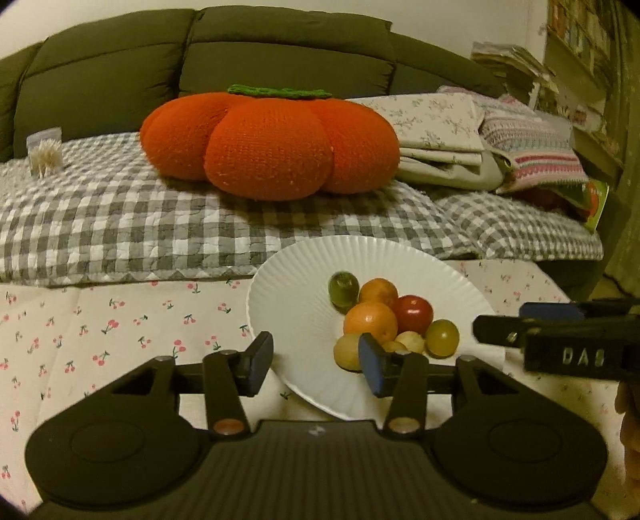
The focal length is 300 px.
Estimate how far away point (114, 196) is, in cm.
27.0
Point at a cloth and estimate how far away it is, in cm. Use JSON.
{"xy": [67, 342], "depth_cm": 18.6}
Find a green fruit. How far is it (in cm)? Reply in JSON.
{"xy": [343, 284], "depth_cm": 24.7}
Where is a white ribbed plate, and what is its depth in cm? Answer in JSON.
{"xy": [287, 299], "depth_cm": 24.1}
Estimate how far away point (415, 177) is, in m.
0.513
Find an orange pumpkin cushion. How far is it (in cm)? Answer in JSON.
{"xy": [259, 149], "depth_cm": 25.6}
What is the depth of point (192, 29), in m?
0.582
